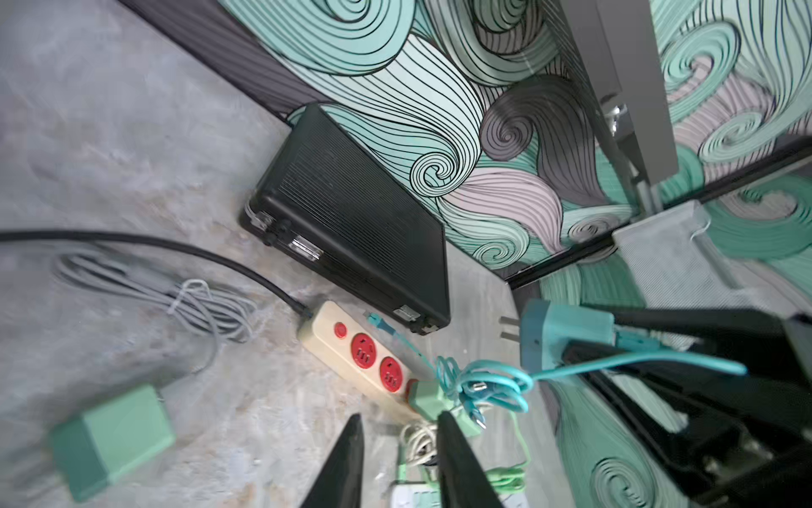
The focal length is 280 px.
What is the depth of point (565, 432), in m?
0.692
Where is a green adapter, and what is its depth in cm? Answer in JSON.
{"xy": [102, 443], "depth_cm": 15.9}
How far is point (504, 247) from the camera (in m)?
0.799
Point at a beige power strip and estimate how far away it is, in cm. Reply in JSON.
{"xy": [334, 337], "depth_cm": 30.0}
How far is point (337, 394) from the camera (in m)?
0.307
